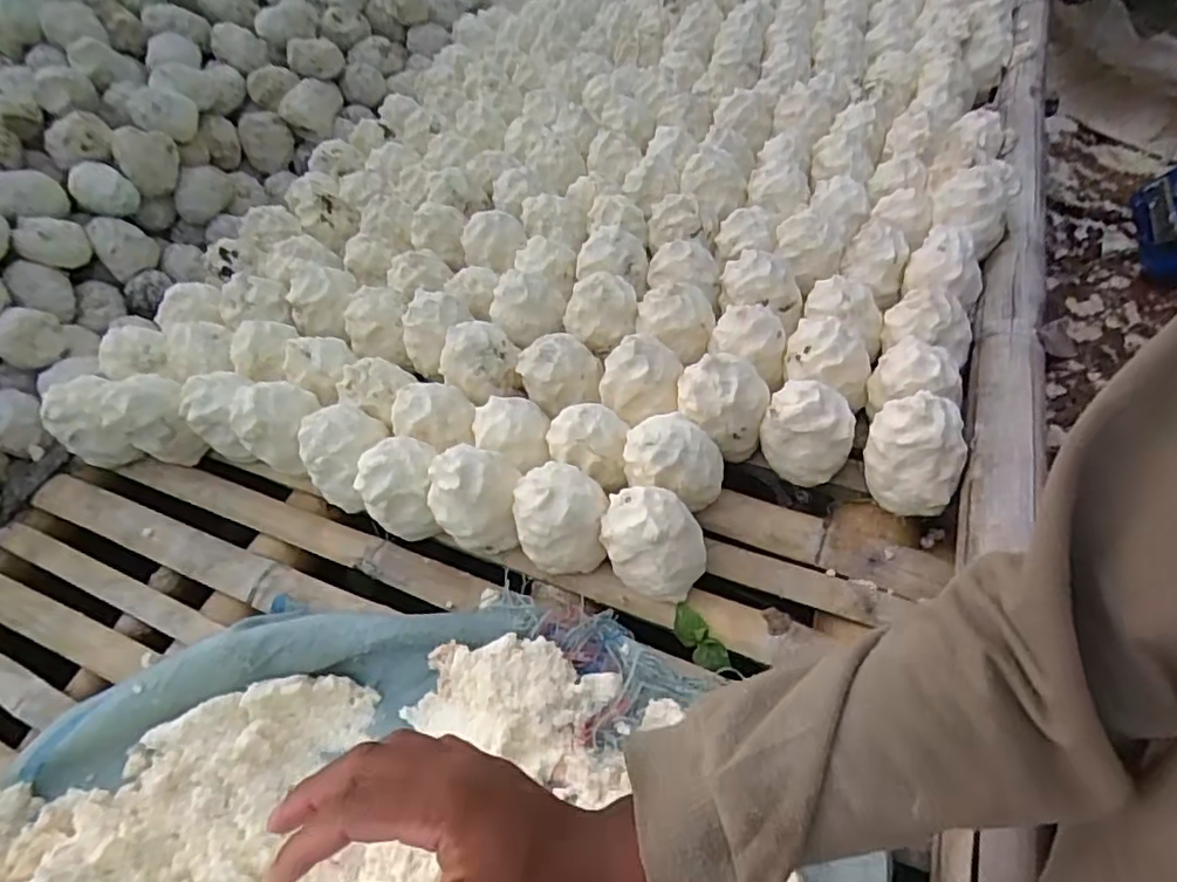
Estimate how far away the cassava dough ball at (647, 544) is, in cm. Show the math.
Edge pixels: (654, 486), (654, 600)
Real size ~ 10.3 cm
Apparent size = 600 - 486 = 114 px
Focal length ~ 680 px
Distance from the camera = focal length * real size / apparent size = 680 * 10.3 / 114 = 61.4 cm
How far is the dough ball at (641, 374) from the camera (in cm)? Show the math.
Edge pixels: (633, 334), (633, 426)
Real size ~ 9.5 cm
Apparent size = 426 - 334 = 92 px
Distance from the camera = focal length * real size / apparent size = 680 * 9.5 / 92 = 70.2 cm
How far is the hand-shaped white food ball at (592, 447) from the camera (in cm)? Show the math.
Edge pixels: (601, 403), (601, 487)
Real size ~ 8.2 cm
Apparent size = 487 - 403 = 84 px
Distance from the camera = focal length * real size / apparent size = 680 * 8.2 / 84 = 66.4 cm
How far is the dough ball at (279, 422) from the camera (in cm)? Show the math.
Edge pixels: (283, 381), (283, 473)
Real size ~ 9.8 cm
Apparent size = 473 - 381 = 92 px
Distance from the camera = focal length * real size / apparent size = 680 * 9.8 / 92 = 72.4 cm
